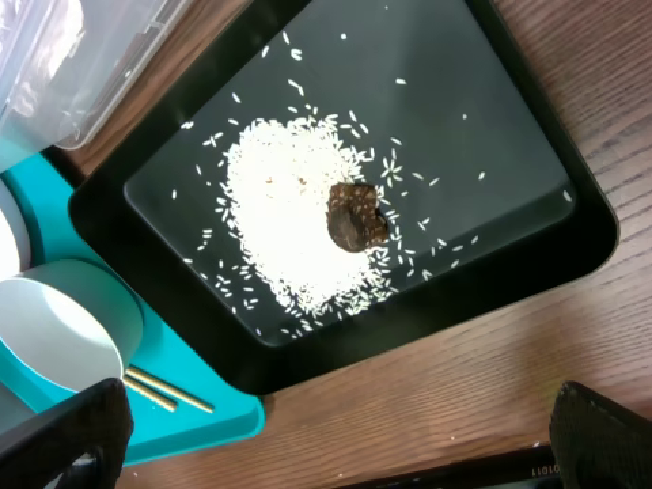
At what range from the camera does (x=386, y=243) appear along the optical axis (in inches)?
10.73

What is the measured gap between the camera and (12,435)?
0.225ft

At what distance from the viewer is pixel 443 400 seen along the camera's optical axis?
333 mm

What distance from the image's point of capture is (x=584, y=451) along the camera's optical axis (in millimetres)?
81

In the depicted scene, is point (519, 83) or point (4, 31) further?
point (4, 31)

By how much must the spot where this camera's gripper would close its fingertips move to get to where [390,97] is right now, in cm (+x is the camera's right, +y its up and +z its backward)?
(3.1, 11.1, -13.1)

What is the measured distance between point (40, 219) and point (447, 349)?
332 mm

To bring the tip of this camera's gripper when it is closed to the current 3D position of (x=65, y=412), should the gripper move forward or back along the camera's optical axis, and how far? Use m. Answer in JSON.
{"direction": "back", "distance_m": 0.018}

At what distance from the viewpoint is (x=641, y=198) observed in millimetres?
218

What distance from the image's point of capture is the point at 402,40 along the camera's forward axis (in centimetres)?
21.1

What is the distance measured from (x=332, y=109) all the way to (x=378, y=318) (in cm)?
14.0

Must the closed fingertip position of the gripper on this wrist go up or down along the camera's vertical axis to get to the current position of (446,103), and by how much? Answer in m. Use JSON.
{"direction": "up", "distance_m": 0.105}

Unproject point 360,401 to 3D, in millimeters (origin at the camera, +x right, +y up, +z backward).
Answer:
(29, -129, -362)

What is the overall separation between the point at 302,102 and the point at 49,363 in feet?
1.062

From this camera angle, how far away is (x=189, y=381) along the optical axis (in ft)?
1.349

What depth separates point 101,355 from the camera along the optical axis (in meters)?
0.394

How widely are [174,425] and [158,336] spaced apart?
0.129m

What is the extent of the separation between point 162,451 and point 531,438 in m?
0.371

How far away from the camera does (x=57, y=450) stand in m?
0.074

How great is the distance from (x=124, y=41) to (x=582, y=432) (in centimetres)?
27.1

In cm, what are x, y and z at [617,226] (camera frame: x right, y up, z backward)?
(12.6, 0.8, -18.6)

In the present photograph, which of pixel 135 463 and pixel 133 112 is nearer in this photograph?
pixel 133 112

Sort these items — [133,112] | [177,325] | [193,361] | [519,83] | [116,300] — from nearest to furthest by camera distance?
[519,83] → [133,112] → [177,325] → [116,300] → [193,361]

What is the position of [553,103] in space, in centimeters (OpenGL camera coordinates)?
(11.0, 6.8, -20.8)

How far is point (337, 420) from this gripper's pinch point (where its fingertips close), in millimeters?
312

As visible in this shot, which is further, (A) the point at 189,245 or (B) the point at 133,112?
(A) the point at 189,245

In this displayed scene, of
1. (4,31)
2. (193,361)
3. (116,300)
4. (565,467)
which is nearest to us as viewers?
(565,467)
